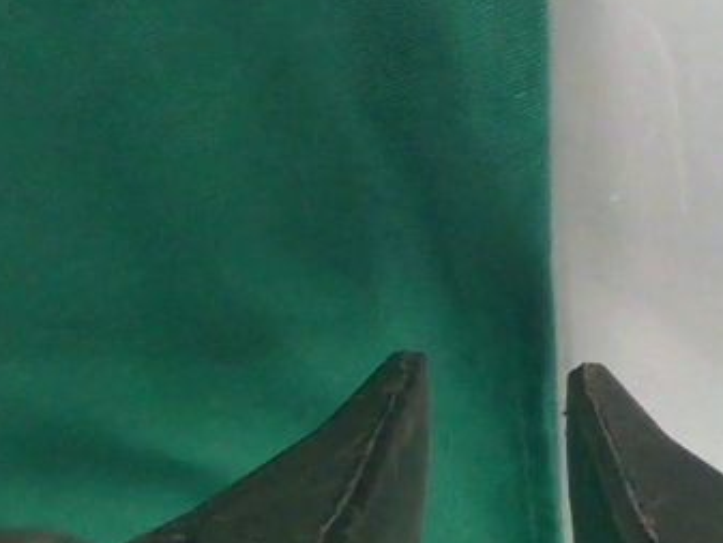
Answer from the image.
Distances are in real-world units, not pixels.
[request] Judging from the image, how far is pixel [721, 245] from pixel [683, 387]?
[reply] 31mm.
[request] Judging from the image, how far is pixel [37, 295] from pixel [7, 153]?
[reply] 20mm.
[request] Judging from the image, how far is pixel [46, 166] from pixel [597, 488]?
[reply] 79mm.
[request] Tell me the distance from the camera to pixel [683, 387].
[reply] 146mm.
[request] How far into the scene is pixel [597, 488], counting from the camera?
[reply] 94mm.
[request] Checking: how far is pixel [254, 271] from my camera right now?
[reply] 142mm.
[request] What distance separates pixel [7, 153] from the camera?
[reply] 122mm.
